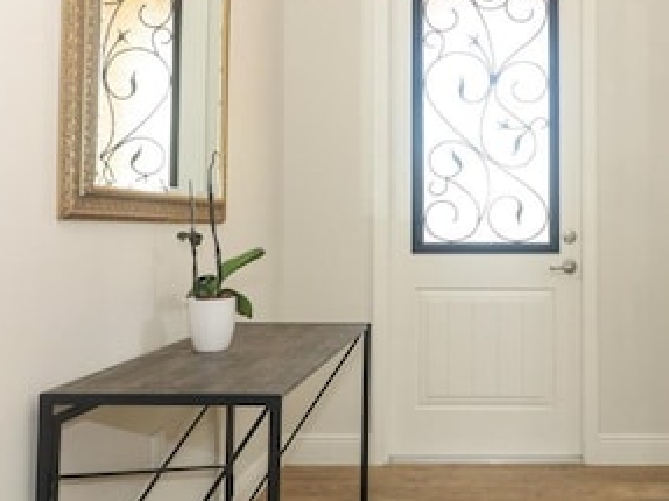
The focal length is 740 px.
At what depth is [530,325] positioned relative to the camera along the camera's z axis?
10.6 ft

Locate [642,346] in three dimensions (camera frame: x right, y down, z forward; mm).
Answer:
(1347, 426, 3082)

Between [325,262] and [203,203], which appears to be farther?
[325,262]

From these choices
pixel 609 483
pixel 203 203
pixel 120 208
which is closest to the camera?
pixel 120 208

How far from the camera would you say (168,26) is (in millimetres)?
2160

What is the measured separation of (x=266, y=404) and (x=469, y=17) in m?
2.25

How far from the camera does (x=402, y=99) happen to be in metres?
3.27

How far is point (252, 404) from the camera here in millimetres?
1610

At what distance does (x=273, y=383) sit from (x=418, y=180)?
1792 mm

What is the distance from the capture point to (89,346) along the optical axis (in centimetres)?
187

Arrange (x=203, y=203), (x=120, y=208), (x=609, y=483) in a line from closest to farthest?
(x=120, y=208) → (x=203, y=203) → (x=609, y=483)

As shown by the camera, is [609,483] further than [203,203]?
Yes

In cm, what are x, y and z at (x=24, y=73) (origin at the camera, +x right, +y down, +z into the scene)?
(-60, -36, 161)

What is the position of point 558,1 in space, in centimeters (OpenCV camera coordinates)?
(100, -112, 313)

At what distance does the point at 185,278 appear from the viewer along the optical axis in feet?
7.81

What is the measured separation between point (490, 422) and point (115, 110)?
214 cm

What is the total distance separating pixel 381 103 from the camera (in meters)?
3.27

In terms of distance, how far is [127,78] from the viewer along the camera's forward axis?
78.0 inches

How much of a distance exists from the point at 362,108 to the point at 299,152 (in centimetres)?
34

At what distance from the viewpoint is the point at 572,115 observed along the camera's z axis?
123 inches

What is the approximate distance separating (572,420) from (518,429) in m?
0.24

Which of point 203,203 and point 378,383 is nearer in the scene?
point 203,203

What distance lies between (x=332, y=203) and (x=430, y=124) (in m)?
0.56
